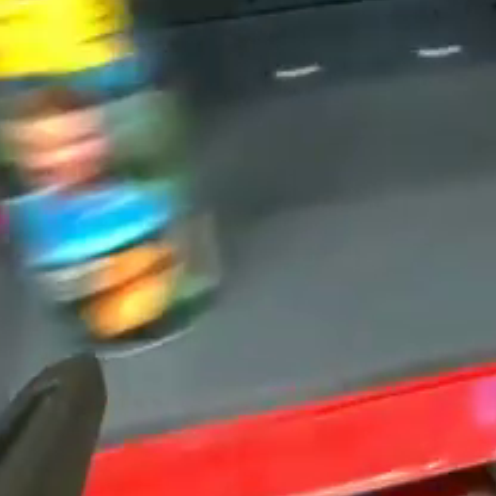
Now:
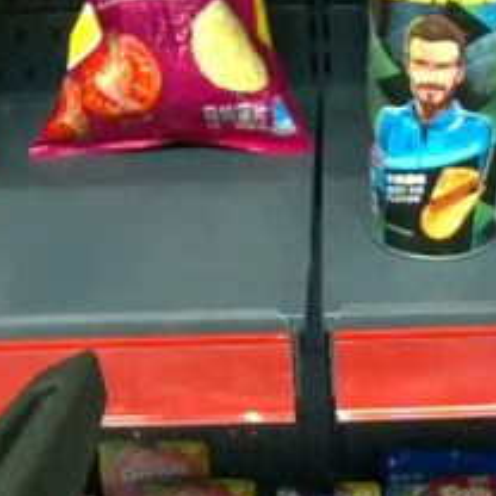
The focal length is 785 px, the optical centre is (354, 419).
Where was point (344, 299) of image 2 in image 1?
hidden
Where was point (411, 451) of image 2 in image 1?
out of view
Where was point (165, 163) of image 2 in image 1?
out of view
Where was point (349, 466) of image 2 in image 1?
out of view
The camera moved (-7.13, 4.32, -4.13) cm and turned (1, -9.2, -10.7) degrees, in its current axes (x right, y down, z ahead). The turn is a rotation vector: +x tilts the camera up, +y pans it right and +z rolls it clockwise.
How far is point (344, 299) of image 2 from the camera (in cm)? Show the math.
Match in image 1: hidden, so can't triangulate
Depth by eye ≈ 35.2 cm
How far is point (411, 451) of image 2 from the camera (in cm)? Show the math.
Match in image 1: out of view, so can't triangulate
Depth by eye ≈ 79.5 cm
